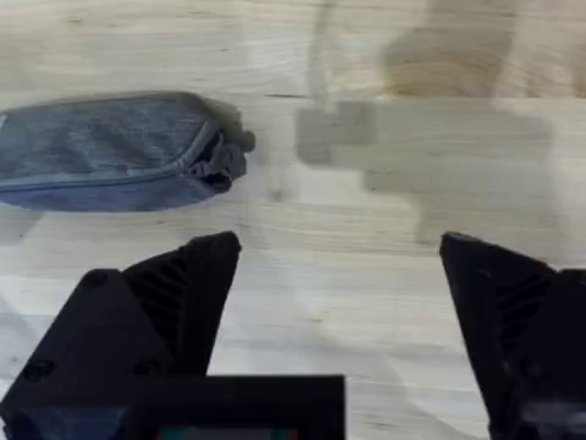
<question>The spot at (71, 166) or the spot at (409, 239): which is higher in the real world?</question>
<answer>The one that's higher is the spot at (71, 166).</answer>
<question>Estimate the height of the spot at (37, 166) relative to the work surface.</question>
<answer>Relative to the work surface, the height of the spot at (37, 166) is 8.4 centimetres.</answer>
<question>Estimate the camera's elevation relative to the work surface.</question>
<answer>The camera is 35.3 centimetres above the work surface.</answer>
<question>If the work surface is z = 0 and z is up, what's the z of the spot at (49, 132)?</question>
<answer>Relative to the work surface, the height of the spot at (49, 132) is 6.7 centimetres.</answer>
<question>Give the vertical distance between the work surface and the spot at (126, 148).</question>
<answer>The spot at (126, 148) is 7.0 centimetres above the work surface.</answer>
